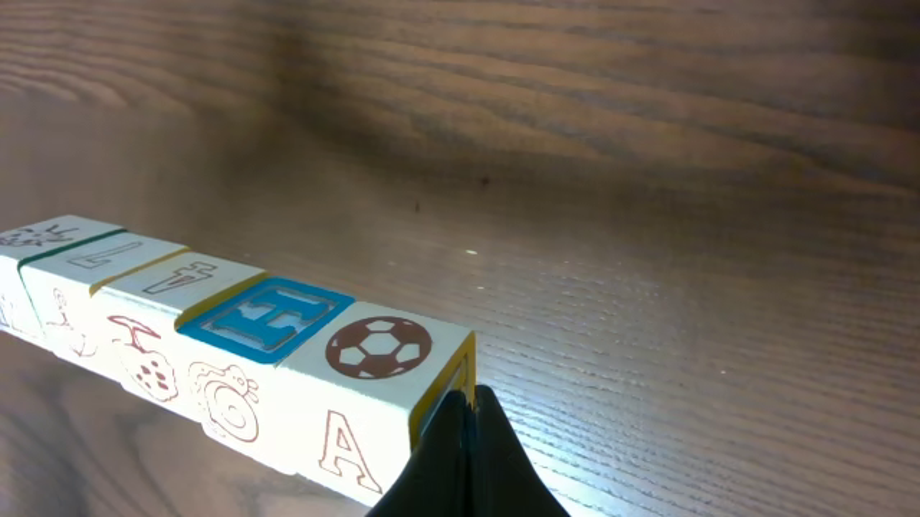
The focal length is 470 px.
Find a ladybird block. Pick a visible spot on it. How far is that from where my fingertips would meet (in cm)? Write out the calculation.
Where the fingertips would meet: pixel (454, 427), depth ≈ 9.5 cm
Ladybird block: pixel (62, 279), depth ≈ 12.7 cm
Forward = object depth − fingertip depth = 12.7 − 9.5 = 3.2 cm
Right of the fingertips ≈ -10.8 cm
Down from the fingertips ≈ -2.9 cm
Straight-line distance = √(forward² + right² + down²) = √(3.2² + (-10.8)² + (-2.9)²) = 11.6 cm
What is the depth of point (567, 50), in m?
0.217
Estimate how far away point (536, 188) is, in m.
0.217
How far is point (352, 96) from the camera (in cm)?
26.1
